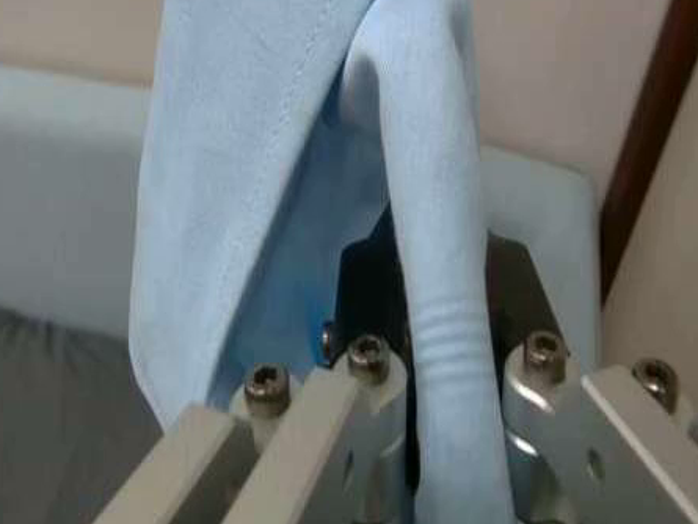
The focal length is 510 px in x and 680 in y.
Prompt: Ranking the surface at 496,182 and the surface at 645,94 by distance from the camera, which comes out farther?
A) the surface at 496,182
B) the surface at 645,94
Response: A

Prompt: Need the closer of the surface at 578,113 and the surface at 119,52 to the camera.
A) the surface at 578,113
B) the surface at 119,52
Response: A

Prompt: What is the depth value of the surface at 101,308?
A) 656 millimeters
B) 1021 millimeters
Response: B

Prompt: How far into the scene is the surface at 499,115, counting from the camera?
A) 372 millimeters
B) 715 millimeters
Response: B

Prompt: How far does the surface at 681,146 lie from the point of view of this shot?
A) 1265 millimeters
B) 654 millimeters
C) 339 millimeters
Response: B

